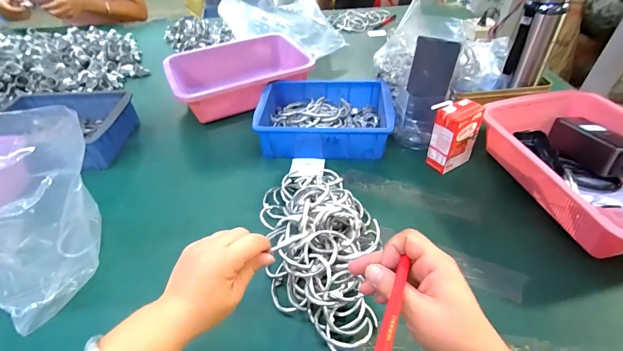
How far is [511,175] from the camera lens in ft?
1.732

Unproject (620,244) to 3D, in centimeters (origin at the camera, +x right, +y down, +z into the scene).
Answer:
(35.2, 7.8, 37.1)

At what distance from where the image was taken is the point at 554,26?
577 mm

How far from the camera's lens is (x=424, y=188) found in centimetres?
54.2

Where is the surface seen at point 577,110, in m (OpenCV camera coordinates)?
(0.456, -0.112, 0.560)

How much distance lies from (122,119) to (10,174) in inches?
8.11

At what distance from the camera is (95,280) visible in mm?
434

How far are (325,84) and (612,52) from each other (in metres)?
0.474

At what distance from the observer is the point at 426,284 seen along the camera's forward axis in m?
0.263

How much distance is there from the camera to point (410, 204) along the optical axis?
50.2 centimetres

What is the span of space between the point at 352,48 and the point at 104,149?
73.2cm

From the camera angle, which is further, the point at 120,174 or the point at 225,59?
the point at 225,59

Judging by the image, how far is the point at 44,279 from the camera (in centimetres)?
41.5

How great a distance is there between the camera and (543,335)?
0.362 meters

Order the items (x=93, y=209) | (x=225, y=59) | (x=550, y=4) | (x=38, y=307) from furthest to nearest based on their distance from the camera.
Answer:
(x=225, y=59)
(x=550, y=4)
(x=93, y=209)
(x=38, y=307)

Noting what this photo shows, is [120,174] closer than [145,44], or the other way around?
[120,174]

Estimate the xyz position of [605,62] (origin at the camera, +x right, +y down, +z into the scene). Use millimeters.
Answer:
(484, -185, 536)

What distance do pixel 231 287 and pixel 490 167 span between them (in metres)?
0.469

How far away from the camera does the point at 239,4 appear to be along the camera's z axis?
102.8cm

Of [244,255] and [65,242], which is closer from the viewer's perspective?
[244,255]

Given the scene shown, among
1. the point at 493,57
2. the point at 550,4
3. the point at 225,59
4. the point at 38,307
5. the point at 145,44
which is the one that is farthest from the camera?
the point at 145,44

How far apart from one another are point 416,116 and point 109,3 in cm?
115.7

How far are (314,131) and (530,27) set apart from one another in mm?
433
